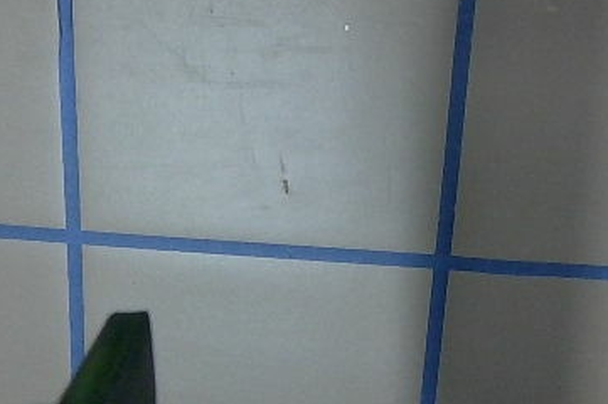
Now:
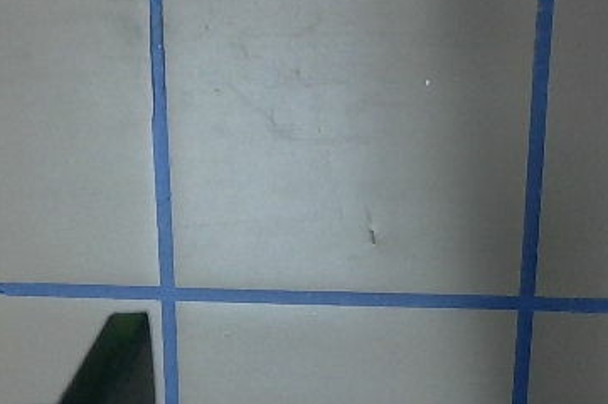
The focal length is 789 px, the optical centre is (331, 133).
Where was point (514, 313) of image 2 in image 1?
[429, 272]
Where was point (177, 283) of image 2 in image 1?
[83, 226]
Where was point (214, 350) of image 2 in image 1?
[121, 297]
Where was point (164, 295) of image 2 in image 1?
[70, 238]
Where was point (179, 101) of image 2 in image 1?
[87, 36]
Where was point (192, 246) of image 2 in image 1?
[99, 189]
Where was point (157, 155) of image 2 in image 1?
[63, 92]
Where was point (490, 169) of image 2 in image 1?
[410, 122]
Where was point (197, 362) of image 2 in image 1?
[104, 308]
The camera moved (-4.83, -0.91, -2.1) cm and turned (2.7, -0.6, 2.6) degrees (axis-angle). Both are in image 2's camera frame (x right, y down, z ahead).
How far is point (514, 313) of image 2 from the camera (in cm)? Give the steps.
Match in image 1: (429, 272)
Lens distortion: small
With the camera's turn undone = (429, 272) rotated by (-2.7, 0.6, -2.6) degrees = (445, 306)
Shift in x = 445 − 514 = -69 px
Pixels from centre = 445 − 331 = 114 px
Depth = (focal length × move right − pixels from centre × move ahead) ÷ shift = (789 × (-4.83) − 114 × (-2.1)) ÷ (-69) = (-3810.87 − (-239.4)) ÷ (-69) = -3571.47 ÷ (-69) = 51.8 cm
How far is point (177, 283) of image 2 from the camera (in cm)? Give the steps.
Match in image 1: (83, 226)
Lens distortion: small
With the camera's turn undone = (83, 226) rotated by (-2.7, 0.6, -2.6) degrees = (96, 275)
Shift in x = 96 − 177 = -81 px
Pixels from centre = 96 − 331 = -235 px
Depth = (focal length × move right − pixels from centre × move ahead) ÷ shift = (789 × (-4.83) − (-235) × (-2.1)) ÷ (-81) = (-3810.87 − 493.5) ÷ (-81) = -4304.37 ÷ (-81) = 53.1 cm
